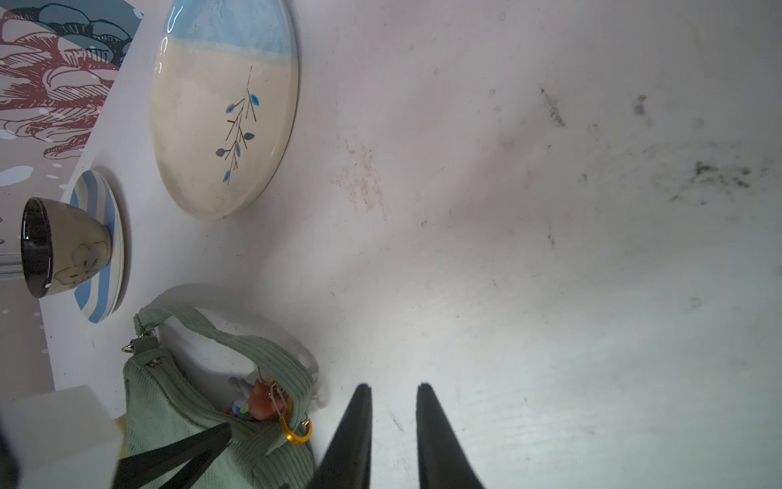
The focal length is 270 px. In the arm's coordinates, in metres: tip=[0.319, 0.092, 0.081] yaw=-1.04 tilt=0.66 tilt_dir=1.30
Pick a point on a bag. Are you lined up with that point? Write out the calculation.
Bag: at (169, 411)
Spot straight below the gripper: (453, 335)
Gap right in the picture ≈ -0.260 m
Gap up in the picture ≈ -0.100 m
Picture right, in the arm's axes = (cos(yaw), sin(yaw)) = (cos(-1.04), sin(-1.04)) = (0.506, -0.862)
Picture up, in the arm's axes = (-sin(yaw), cos(yaw)) = (0.862, 0.506)
Move = gap right × picture right + gap up × picture up = -0.260 × (0.506, -0.862) + (-0.100) × (0.862, 0.506) = (-0.218, 0.174) m
New position = tip + move = (0.319, 0.092) + (-0.218, 0.174) = (0.101, 0.266) m
Length of the move = √((-0.218)² + 0.174²) = 0.279 m
Lined up (within 0.02 m)? 0.279 ≥ 0.02, so no
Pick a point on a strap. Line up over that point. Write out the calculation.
Strap: at (262, 350)
Spot straight below the gripper: (453, 335)
Gap right in the picture ≈ -0.140 m
Gap up in the picture ≈ -0.028 m
Picture right, in the arm's axes = (cos(yaw), sin(yaw)) = (cos(-1.04), sin(-1.04)) = (0.506, -0.862)
Picture up, in the arm's axes = (-sin(yaw), cos(yaw)) = (0.862, 0.506)
Move = gap right × picture right + gap up × picture up = -0.140 × (0.506, -0.862) + (-0.028) × (0.862, 0.506) = (-0.095, 0.107) m
New position = tip + move = (0.319, 0.092) + (-0.095, 0.107) = (0.224, 0.199) m
Length of the move = √((-0.095)² + 0.107²) = 0.143 m
Lined up before the move (within 0.02 m)? 0.143 ≥ 0.02, so no
